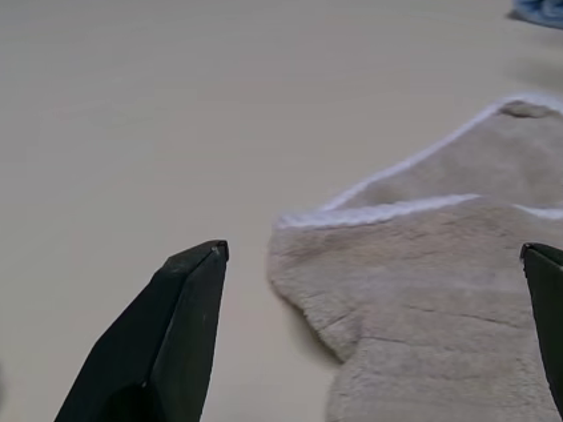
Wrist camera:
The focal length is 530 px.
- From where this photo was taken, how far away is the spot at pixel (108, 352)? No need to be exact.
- 82 millimetres
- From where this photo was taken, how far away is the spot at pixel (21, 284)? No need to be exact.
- 312 millimetres
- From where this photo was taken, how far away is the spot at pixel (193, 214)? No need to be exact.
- 341 millimetres
